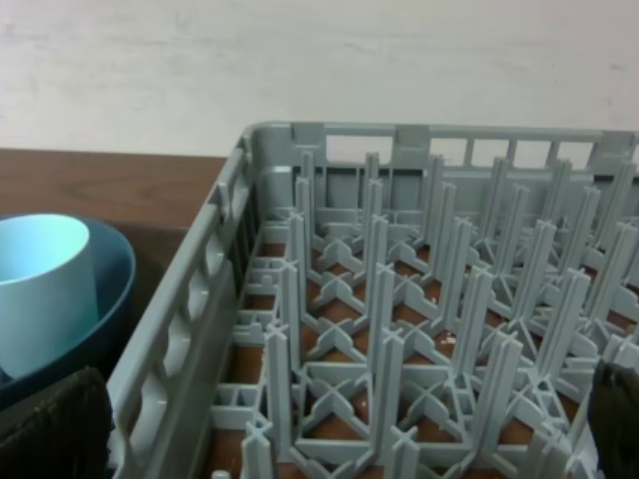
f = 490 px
**how far away is pixel (217, 159) from the camera in this shot
Use cm. Round it. Return JSON.**
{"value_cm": 61}

**how far away is pixel (2, 301) from the camera in this shot
Use cm. Round it. Return JSON.**
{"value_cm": 25}

**how far away is pixel (409, 126) from the camera in this shot
Use cm. Round it. Return JSON.**
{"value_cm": 42}

**how far away is pixel (514, 53) from the camera in this shot
Use cm. Round it. Return JSON.**
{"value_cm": 51}

